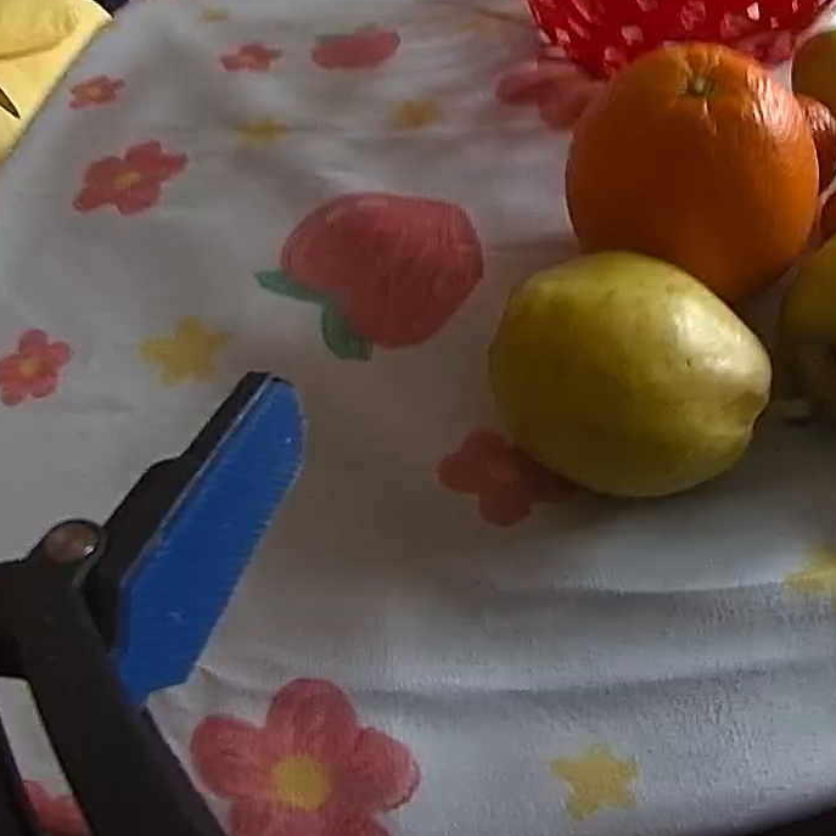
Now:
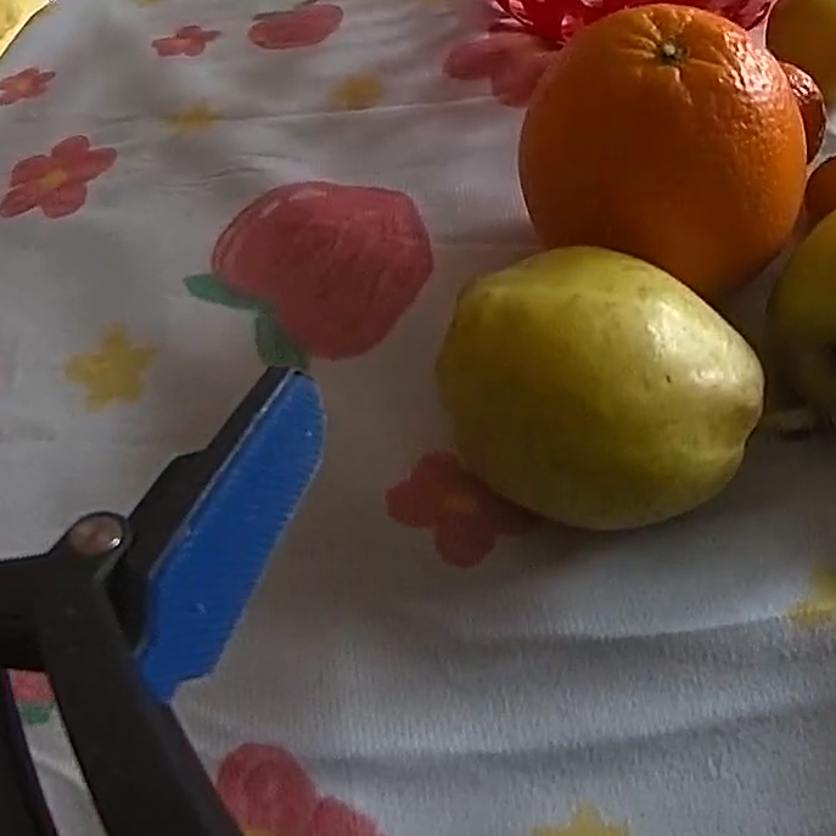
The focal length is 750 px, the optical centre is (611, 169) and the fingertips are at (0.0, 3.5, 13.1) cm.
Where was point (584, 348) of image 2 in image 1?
[618, 335]
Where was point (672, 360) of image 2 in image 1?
[691, 348]
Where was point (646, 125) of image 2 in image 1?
[677, 152]
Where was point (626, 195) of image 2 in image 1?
[658, 211]
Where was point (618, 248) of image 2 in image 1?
[650, 254]
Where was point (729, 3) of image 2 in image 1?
[760, 40]
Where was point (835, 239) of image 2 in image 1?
out of view
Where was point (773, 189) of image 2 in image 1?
[786, 209]
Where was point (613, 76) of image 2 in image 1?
[649, 108]
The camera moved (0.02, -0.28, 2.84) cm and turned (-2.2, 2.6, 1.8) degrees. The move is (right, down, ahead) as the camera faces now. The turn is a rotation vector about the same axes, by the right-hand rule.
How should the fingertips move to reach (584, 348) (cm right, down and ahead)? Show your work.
Same point in image 1: (618, 335)
Lens distortion: small
With the camera's turn undone = (618, 335) rotated by (2.2, -2.6, -1.8) degrees = (589, 305)
Shift in y = 305 - 348 = -43 px
Pixels from centre = 305 - 169 = 136 px
Depth = (focal length * move down - pixels from centre * move ahead) / shift = (750 * (-0.28) - 136 * 2.84) / (-43) = (-210 - 386.24) / (-43) = -596.24 / (-43) = 13.9 cm
Right of the camera = (x - centre x) * depth / focal length = (584 - 611) * 13.9 / 750 = -0.5 cm
Down from the camera = (y - centre y) * depth / focal length = (348 - 169) * 13.9 / 750 = 3.3 cm
Offset = (right, down, depth) - fingertips = (-0.5, 3.3, 13.9) - (0.0, 3.5, 13.1) = (-0.5, -0.2, 0.8) cm
Would the fingertips close on that exact spot? maybe
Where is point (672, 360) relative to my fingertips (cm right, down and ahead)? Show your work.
Same point in image 1: (691, 348)
Lens distortion: small
With the camera's turn undone = (691, 348) rotated by (2.2, -2.6, -1.8) degrees = (661, 315)
Shift in y = 315 - 360 = -45 px
Pixels from centre = 315 - 169 = 146 px
Depth = (focal length * move down - pixels from centre * move ahead) / shift = (750 * (-0.28) - 146 * 2.84) / (-45) = (-210 - 414.64) / (-45) = -624.64 / (-45) = 13.9 cm
Right of the camera = (x - centre x) * depth / focal length = (672 - 611) * 13.9 / 750 = 1.1 cm
Down from the camera = (y - centre y) * depth / focal length = (360 - 169) * 13.9 / 750 = 3.5 cm
Offset = (right, down, depth) - fingertips = (1.1, 3.5, 13.9) - (0.0, 3.5, 13.1) = (1.1, 0.0, 0.8) cm
Would the fingertips close on that exact spot? maybe
